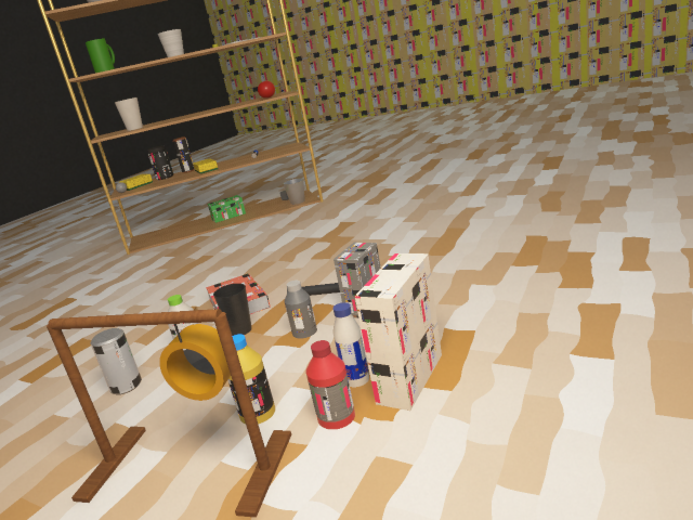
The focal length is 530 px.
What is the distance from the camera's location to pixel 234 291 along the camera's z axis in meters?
1.20

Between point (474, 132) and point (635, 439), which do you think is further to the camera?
point (474, 132)

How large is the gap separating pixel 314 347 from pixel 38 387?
0.72 m

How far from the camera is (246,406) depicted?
2.359ft

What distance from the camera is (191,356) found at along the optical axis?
3.634 ft

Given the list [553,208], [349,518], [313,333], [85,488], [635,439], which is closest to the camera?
[349,518]

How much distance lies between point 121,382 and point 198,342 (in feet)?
1.39

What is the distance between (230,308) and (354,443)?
1.536ft

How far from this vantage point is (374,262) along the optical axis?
1.17m

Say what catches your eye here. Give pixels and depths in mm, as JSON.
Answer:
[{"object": "bottle", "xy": [299, 311], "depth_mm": 1100}, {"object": "box", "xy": [400, 329], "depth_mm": 805}, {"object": "can", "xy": [116, 361], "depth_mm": 1009}]

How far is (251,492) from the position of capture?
726mm

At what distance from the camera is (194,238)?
1.97m

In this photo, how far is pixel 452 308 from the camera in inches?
44.69

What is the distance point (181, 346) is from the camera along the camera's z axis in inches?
27.94

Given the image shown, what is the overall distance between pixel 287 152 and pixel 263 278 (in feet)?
2.44

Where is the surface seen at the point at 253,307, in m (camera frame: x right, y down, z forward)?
(-0.226, 0.115, 1.277)

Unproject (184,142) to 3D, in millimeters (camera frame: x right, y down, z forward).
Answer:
(-634, -461, 2029)

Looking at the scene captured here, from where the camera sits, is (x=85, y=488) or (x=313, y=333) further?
(x=313, y=333)
